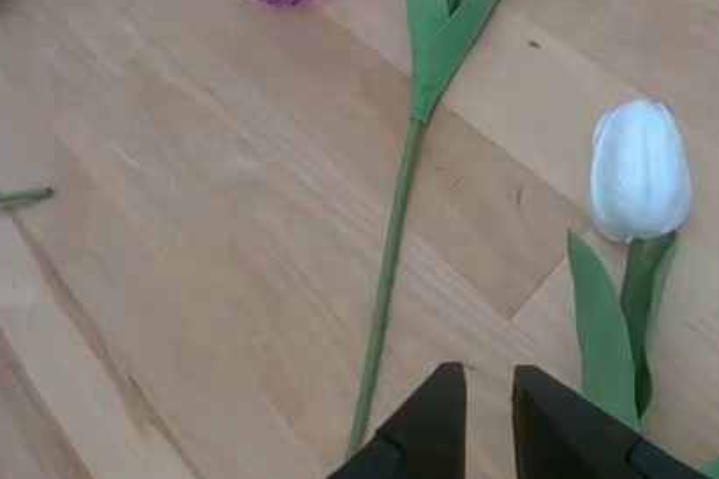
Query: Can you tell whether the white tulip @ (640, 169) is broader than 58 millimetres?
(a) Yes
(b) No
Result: b
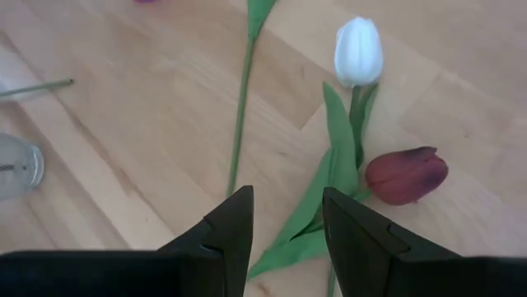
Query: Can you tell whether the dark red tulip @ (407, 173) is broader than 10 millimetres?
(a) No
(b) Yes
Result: b
